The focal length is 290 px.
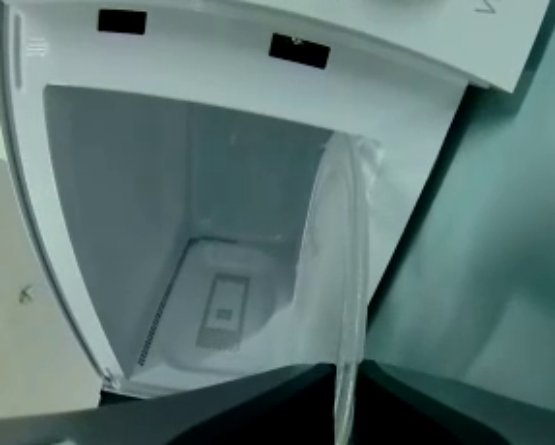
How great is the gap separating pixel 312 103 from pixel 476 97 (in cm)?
8.4

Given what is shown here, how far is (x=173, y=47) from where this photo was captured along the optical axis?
12.4 centimetres

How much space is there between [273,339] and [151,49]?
328 mm

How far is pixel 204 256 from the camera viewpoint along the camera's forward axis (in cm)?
46.8

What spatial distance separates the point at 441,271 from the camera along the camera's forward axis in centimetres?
13.4

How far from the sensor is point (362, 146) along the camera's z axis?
14.8 cm

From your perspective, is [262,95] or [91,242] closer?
[262,95]

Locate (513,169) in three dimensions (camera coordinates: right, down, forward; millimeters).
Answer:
(91, -22, 90)

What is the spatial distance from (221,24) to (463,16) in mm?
99

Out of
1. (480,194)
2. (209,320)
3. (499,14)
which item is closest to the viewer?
(499,14)

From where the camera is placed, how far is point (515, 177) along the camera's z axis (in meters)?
0.09

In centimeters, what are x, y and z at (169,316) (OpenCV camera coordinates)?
(-14.0, 11.7, 36.7)

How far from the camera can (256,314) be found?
40.9 cm

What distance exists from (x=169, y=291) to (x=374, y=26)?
0.39 meters

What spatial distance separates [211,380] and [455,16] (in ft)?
1.15

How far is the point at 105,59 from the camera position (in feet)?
0.42

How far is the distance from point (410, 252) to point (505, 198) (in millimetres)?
82

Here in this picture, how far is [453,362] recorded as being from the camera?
11.3cm

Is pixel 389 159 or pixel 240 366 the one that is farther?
pixel 240 366

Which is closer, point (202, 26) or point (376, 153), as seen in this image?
point (202, 26)

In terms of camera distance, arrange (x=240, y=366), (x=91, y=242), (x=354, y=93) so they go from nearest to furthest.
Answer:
(x=354, y=93), (x=91, y=242), (x=240, y=366)

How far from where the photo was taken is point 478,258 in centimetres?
10.6

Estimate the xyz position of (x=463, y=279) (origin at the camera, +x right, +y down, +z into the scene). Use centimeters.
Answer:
(8.5, 2.7, 11.5)
